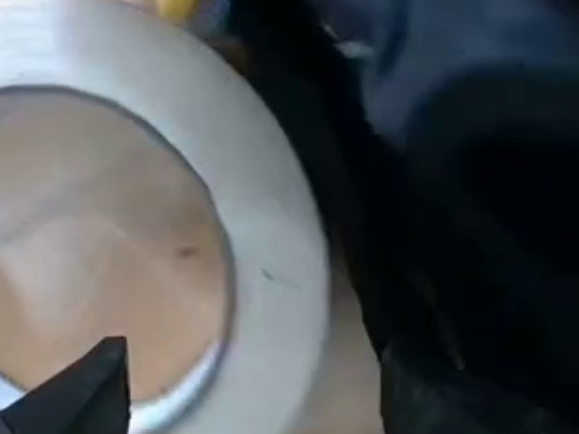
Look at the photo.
**Question:** Point column 13, row 190 — depth in centimeters? Roughly is fine. Tell me briefly.
**Answer:** Roughly 13 centimetres.

**Question:** Point column 434, row 348 — depth in centimeters? Roughly is fine. Tell me briefly.
**Answer:** Roughly 10 centimetres.

**Question:** Point column 190, row 425 — depth in centimeters? Roughly is fine. Tell me briefly.
**Answer:** Roughly 12 centimetres.

**Question:** Point column 67, row 287 — depth in centimeters? Roughly is fine. Tell me briefly.
**Answer:** Roughly 14 centimetres.

**Question:** Point column 567, row 91 — depth in centimeters? Roughly is fine. Tell me briefly.
**Answer:** Roughly 7 centimetres.

